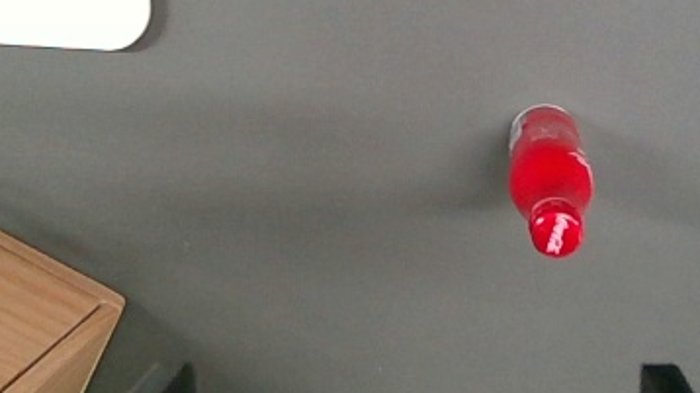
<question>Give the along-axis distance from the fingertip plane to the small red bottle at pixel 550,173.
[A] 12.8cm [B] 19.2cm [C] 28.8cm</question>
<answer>[C]</answer>
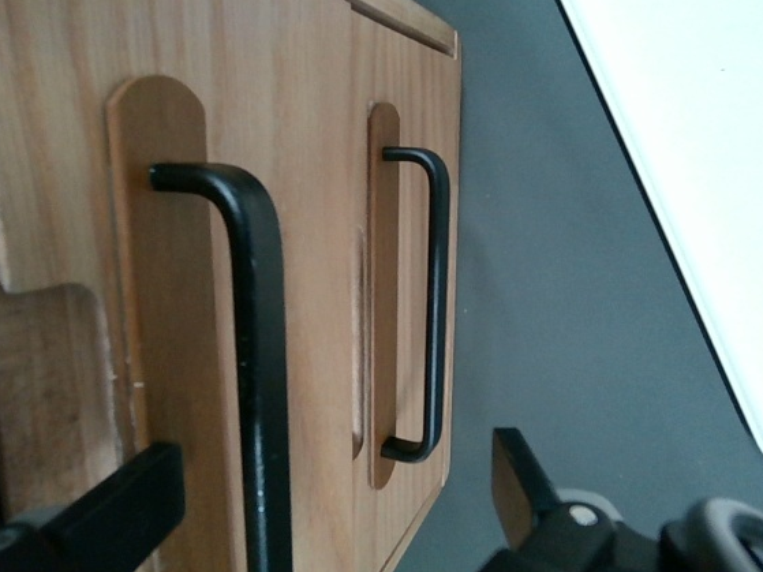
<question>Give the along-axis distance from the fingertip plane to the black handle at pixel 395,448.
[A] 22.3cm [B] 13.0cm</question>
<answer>[B]</answer>
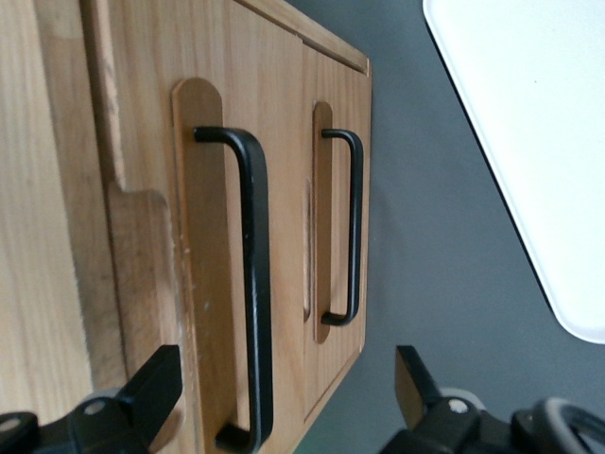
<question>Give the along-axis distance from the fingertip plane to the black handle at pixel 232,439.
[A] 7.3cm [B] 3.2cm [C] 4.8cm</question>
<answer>[B]</answer>
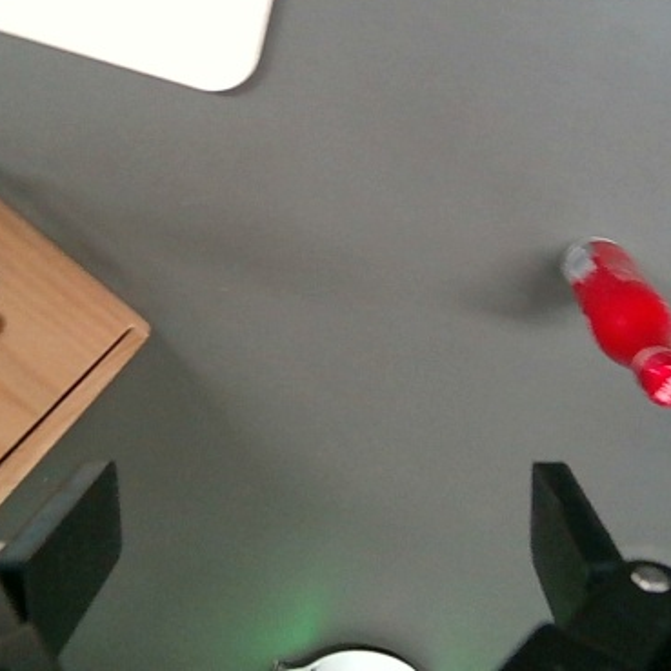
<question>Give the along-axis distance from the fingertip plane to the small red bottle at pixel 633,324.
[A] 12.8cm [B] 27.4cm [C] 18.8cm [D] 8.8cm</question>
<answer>[B]</answer>
